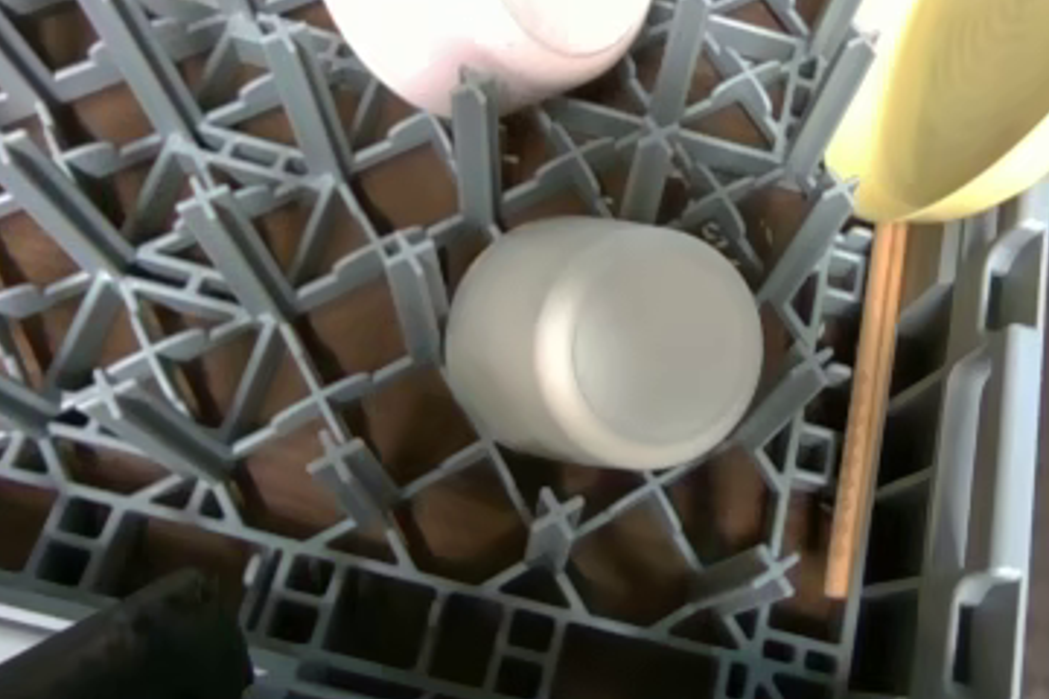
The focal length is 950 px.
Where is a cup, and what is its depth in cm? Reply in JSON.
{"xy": [604, 339], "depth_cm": 21.6}
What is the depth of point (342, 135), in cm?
31.0
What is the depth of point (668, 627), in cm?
29.0
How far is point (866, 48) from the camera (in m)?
0.283
